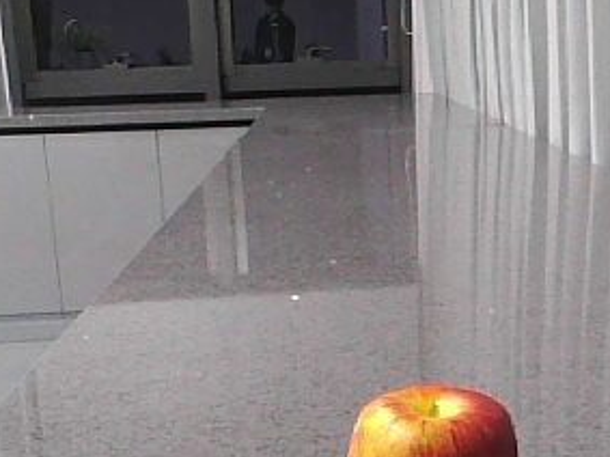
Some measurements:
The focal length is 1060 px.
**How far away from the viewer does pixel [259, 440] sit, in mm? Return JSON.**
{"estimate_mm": 581}

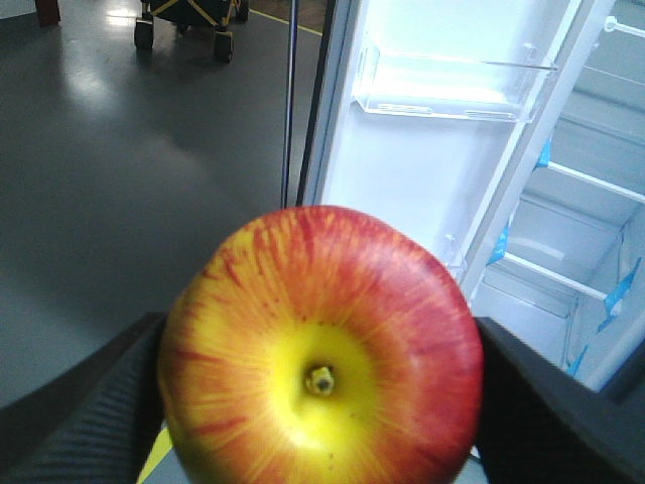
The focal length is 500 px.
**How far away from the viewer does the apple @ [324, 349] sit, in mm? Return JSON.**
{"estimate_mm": 95}

